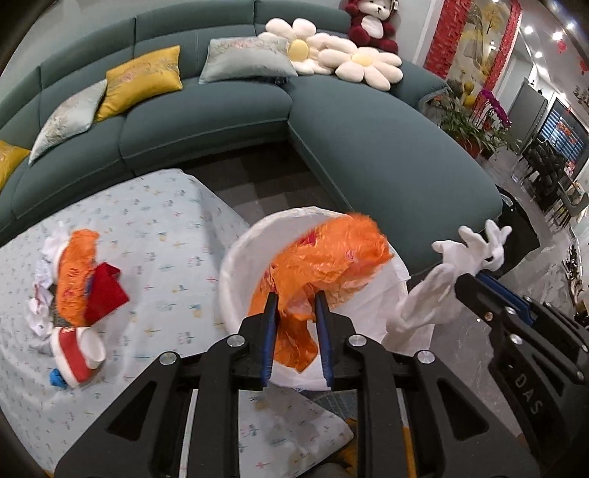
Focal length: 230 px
- What's the range from the camera to the point at [141, 286]?
- Looks like 0.262 meters.
- Give an estimate of the distance between the point at [141, 286] and the point at [235, 156].
- I'd say 0.988 meters.
- What is the distance between the point at [230, 218] and the point at [204, 159], measured point to point?
- Roughly 0.745 meters in a straight line.
- Compare the depth of the point at [380, 173] and the point at [207, 56]. Which is farther?
- Farther: the point at [207, 56]
- Can you tell me whether the point at [230, 218] or the point at [267, 370] is closer to the camera?
- The point at [267, 370], it seems.
- I'm wondering how far the point at [207, 56] is from the point at [267, 370].
- Estimated: 1.321 meters.
- Estimate how far from the lens the point at [204, 159] is.
- 1.068 meters.
- What is the depth value of the point at [235, 156]?
- 1.110 meters from the camera.
